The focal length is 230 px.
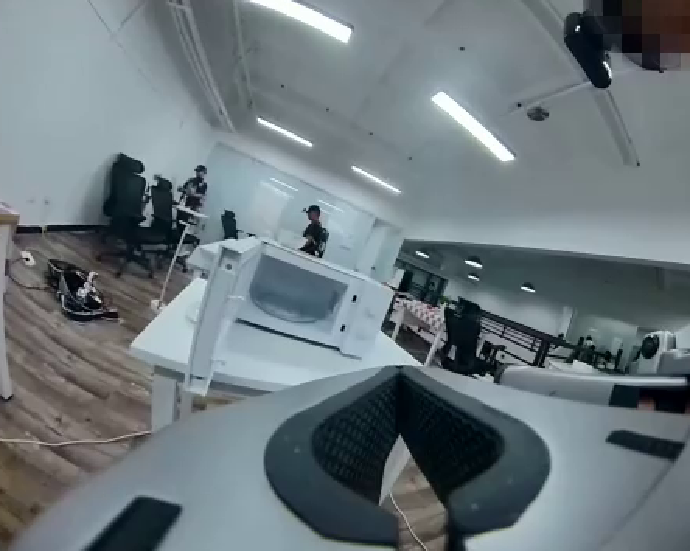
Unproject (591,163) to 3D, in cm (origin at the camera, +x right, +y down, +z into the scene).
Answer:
(335.2, -153.1, 190.0)

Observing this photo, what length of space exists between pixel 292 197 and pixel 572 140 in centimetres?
567.8

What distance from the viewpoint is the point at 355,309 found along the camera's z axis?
0.742 metres

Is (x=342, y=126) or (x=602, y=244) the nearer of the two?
(x=602, y=244)

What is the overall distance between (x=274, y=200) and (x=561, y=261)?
673.2 centimetres

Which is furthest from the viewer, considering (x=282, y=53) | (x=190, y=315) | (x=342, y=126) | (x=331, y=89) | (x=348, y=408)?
(x=342, y=126)

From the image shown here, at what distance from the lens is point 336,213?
19.268ft

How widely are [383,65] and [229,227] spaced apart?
4258mm

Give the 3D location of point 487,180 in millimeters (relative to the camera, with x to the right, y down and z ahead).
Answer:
(2738, -1864, 3789)

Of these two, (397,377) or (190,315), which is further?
(190,315)

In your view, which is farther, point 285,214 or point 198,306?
point 285,214

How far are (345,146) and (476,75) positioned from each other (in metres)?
4.093

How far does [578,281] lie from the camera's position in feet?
11.431

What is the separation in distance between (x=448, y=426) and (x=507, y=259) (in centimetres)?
597.4

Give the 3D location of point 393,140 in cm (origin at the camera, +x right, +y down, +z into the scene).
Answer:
(98.7, -298.9, 457.8)

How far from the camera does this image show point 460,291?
563.8 centimetres

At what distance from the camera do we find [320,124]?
4.948 meters

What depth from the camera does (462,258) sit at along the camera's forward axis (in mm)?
5395

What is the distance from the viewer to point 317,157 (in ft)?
18.543

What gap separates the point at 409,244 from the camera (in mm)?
5916

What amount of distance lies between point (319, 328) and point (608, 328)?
243.99 inches

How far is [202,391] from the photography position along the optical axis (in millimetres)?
357

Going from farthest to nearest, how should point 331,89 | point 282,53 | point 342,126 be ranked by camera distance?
1. point 342,126
2. point 331,89
3. point 282,53
